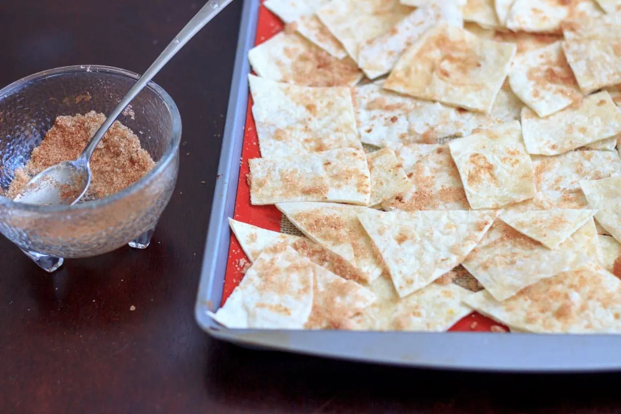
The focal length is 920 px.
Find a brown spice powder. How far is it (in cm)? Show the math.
Pixel: (103, 161)
Edges: (31, 154), (149, 156)
Size in pixels = sqrt((149 - 31)^2 + (156 - 154)^2) = 118 px
True size: about 6.4 cm
Distance = focal length * true size / size in pixels = 920 * 6.4 / 118 = 49.9 cm
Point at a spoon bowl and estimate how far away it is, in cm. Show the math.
Pixel: (58, 184)
Edges: (15, 201), (90, 172)
Size in pixels = sqrt((90 - 15)^2 + (201 - 172)^2) = 80 px
True size: about 4.3 cm
Distance = focal length * true size / size in pixels = 920 * 4.3 / 80 = 49.5 cm
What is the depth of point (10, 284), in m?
0.481
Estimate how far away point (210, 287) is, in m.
0.446
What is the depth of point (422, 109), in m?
0.550
